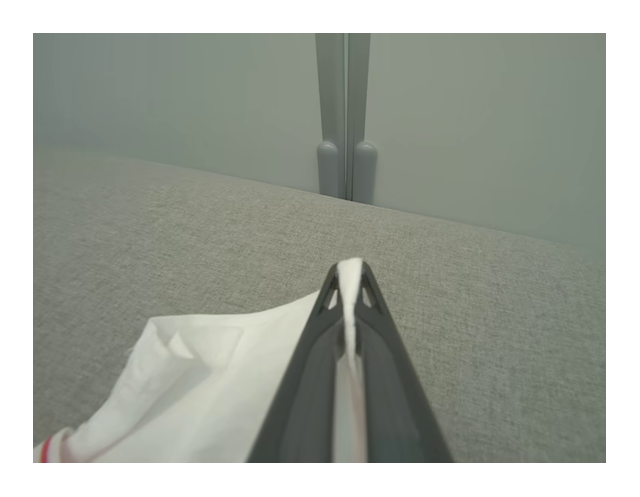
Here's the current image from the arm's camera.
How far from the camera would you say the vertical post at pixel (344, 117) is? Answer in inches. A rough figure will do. about 18 inches
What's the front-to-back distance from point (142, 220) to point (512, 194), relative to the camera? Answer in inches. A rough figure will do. about 9 inches
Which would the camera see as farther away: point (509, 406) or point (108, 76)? point (108, 76)
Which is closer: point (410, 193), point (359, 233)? point (359, 233)
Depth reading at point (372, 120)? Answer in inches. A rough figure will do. about 18 inches
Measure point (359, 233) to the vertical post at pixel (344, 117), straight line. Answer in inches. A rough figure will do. about 13 inches
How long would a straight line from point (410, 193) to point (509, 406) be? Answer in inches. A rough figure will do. about 18 inches
